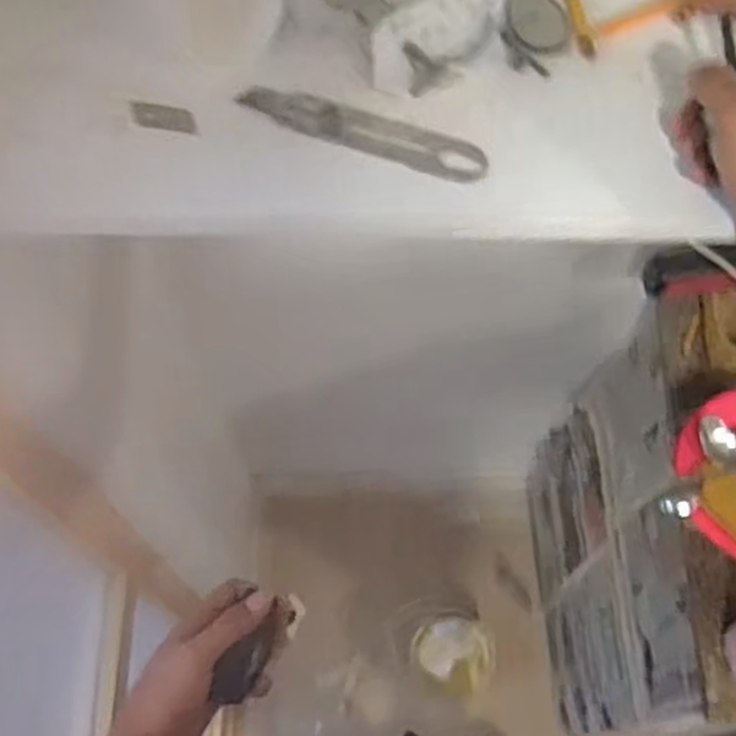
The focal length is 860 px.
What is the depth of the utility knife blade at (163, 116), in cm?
55.1
